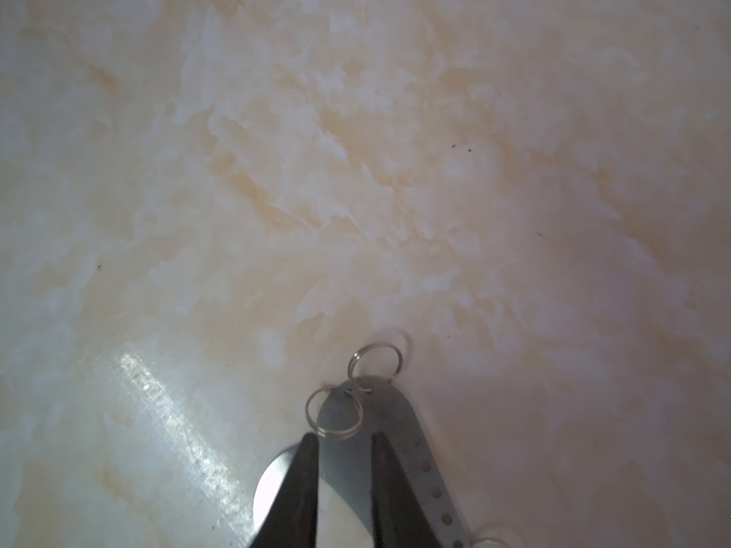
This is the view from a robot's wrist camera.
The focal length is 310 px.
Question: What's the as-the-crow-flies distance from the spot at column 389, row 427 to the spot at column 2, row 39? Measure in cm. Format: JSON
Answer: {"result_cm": 27.0}

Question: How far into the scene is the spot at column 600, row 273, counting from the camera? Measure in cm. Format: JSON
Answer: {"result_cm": 14.7}

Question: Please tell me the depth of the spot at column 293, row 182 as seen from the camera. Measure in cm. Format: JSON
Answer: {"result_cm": 14.6}

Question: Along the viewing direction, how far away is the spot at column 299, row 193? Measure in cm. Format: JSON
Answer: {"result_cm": 14.5}

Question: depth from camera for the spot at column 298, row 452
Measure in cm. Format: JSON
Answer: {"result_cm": 8.2}

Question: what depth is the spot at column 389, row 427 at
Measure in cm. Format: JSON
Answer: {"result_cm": 13.3}

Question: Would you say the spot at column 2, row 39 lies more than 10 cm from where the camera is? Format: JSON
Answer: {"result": true}

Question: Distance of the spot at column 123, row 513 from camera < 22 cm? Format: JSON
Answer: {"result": true}

